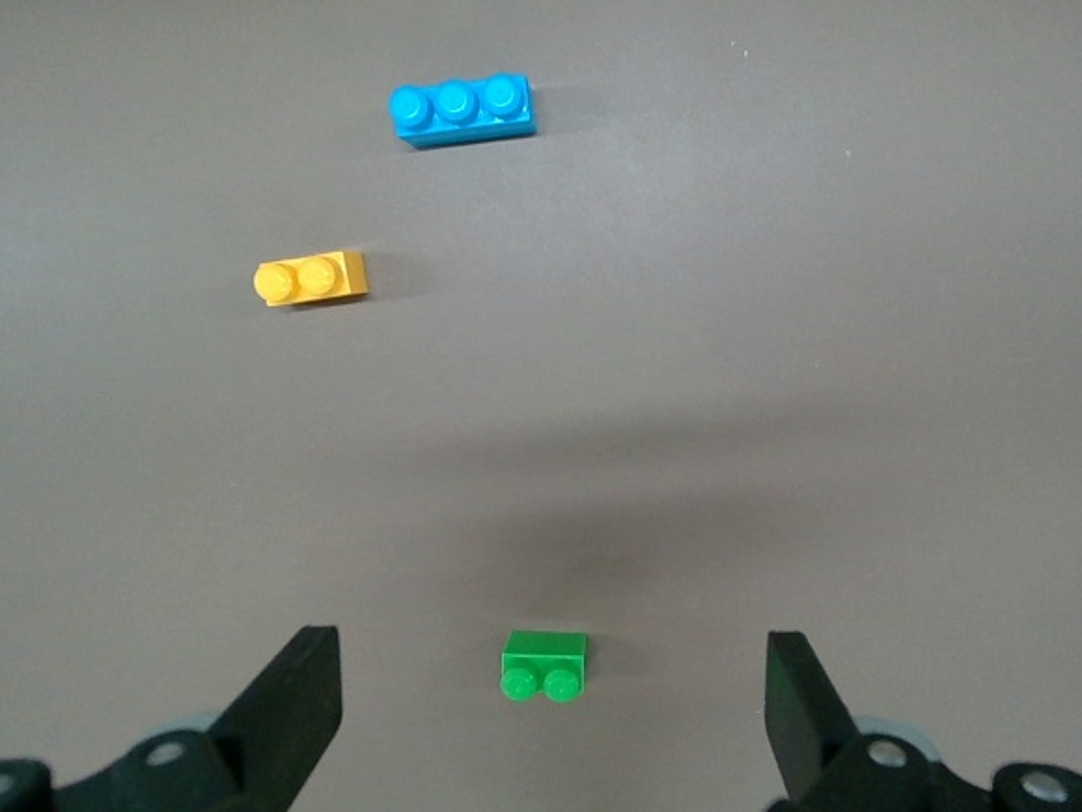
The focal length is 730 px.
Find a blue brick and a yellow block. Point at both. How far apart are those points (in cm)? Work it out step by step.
Blue brick: at (457, 111), depth ≈ 47.9 cm
Yellow block: at (329, 275), depth ≈ 50.0 cm
Difference in the image plane ≈ 14.2 cm
Depth difference = 50.0 − 47.9 = 2.1 cm
Straight-line distance = √(difference in the image plane² + depth difference²) = √(14.2² + 2.1²) = 14.4 cm
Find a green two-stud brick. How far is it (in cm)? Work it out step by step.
Pixel: (541, 661)
Edge pixels: (502, 665), (584, 668)
Apparent size = √((584 − 502)² + (668 − 665)²) = 82 px
Physical size ≈ 6.2 cm
Depth = focal length × physical size / apparent size = 730 × 6.2 / 82 = 55.2 cm
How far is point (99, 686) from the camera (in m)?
0.597
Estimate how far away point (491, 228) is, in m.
0.539
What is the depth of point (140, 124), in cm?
53.6
